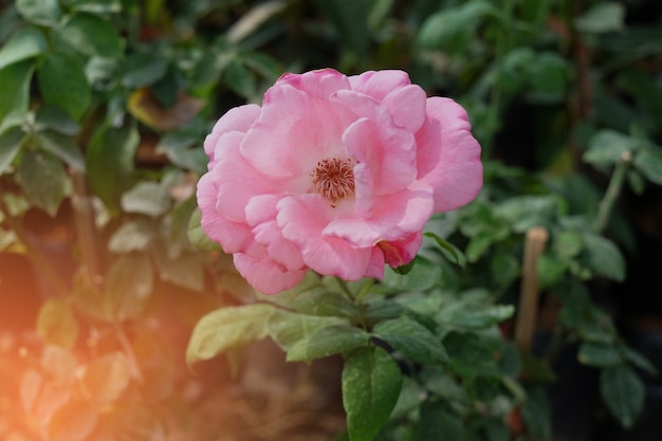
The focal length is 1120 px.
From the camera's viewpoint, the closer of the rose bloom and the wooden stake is the rose bloom.
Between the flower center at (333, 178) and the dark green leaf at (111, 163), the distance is 0.16m.
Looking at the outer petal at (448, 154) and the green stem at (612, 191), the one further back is the green stem.
